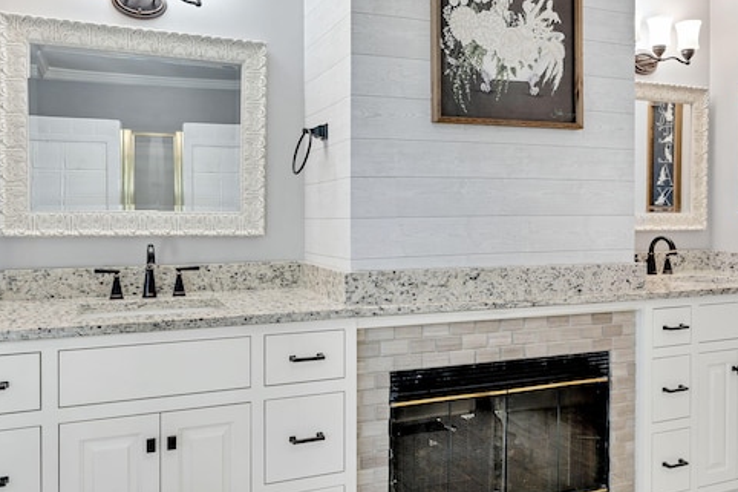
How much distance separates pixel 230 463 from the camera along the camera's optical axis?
2.00 meters

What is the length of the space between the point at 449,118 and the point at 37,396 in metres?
1.62

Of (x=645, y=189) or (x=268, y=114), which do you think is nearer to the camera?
(x=268, y=114)

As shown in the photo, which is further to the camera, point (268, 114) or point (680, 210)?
point (680, 210)

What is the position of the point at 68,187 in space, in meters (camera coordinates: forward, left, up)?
(2.37, 1.13, 0.22)

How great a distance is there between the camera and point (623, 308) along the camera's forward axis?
8.52 feet

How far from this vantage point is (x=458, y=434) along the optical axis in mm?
2359

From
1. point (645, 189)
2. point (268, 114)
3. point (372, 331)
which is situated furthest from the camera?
point (645, 189)

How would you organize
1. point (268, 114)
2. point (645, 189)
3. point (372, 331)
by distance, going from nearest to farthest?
point (372, 331)
point (268, 114)
point (645, 189)

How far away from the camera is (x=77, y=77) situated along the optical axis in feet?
7.78

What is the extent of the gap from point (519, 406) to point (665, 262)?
4.85 ft

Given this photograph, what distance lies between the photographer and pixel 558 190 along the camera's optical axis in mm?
2563

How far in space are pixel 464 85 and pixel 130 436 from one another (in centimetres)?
166

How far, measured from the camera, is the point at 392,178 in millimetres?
2298

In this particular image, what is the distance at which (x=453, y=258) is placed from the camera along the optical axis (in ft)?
7.87

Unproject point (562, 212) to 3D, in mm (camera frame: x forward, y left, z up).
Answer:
(2570, -774, 135)

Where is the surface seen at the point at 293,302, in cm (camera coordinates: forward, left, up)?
(226, 27, -20)

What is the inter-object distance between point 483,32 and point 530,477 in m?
1.72

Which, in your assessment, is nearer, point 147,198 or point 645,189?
point 147,198

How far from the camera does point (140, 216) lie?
2464mm

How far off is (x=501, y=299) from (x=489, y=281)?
0.08 m

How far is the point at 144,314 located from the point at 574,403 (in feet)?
5.55

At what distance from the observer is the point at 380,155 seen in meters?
2.27
